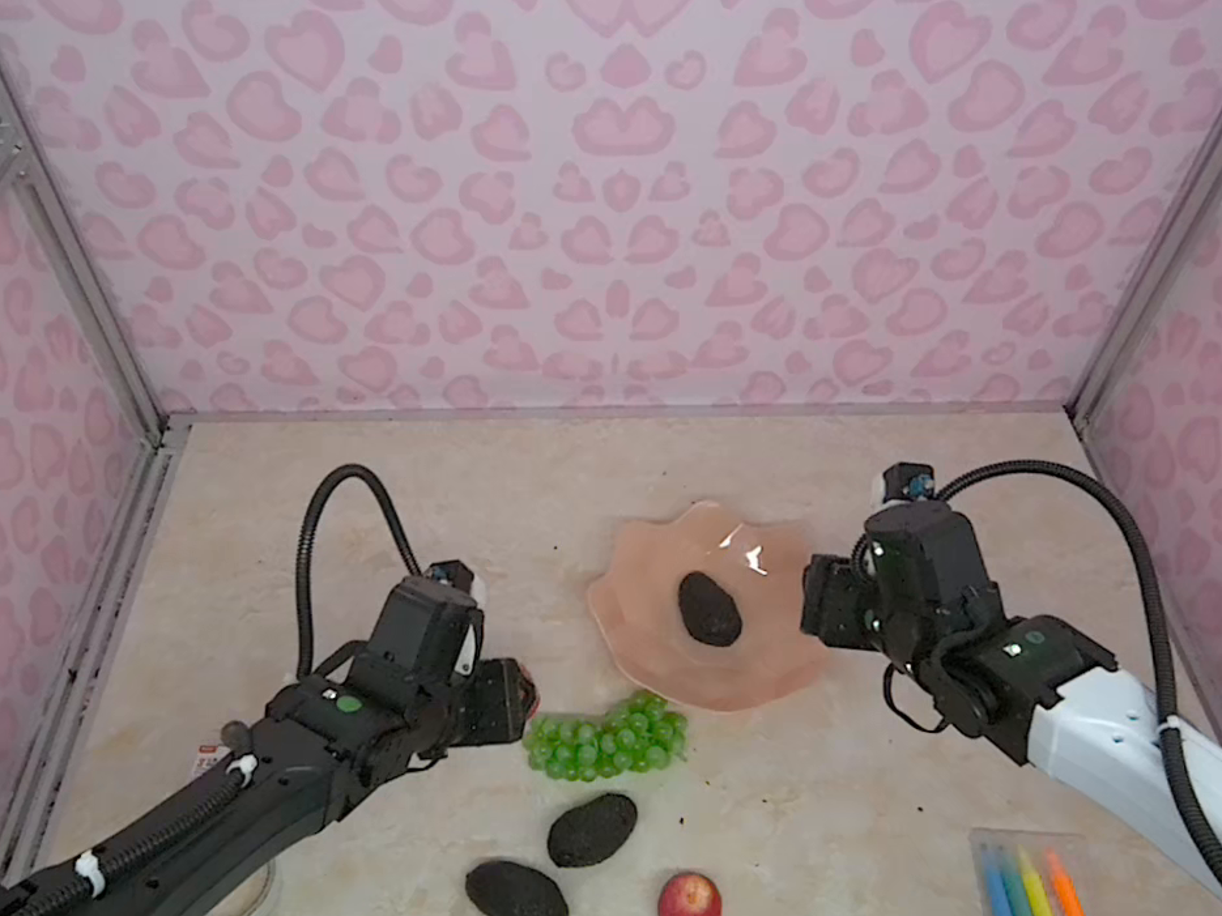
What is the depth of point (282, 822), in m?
0.549
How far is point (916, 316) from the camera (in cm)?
116.4
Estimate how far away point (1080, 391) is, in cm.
123.8
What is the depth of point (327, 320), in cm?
116.0
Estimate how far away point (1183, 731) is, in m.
0.521
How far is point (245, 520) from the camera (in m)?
1.139
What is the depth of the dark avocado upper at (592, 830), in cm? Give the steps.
Edges: (548, 852), (635, 808)
True size ≈ 8.6 cm
Size in the image = √((635 − 548)² + (852 − 808)²) = 97 px
Focal length ≈ 980 px
Distance from the camera = focal length × true size ÷ size in the image = 980 × 8.6 ÷ 97 = 86.9 cm
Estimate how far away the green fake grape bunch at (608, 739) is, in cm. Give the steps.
Edges: (526, 757), (689, 721)
True size ≈ 15.8 cm
Size in the image = √((689 − 526)² + (757 − 721)²) = 167 px
Distance from the camera = focal length × true size ÷ size in the image = 980 × 15.8 ÷ 167 = 92.7 cm
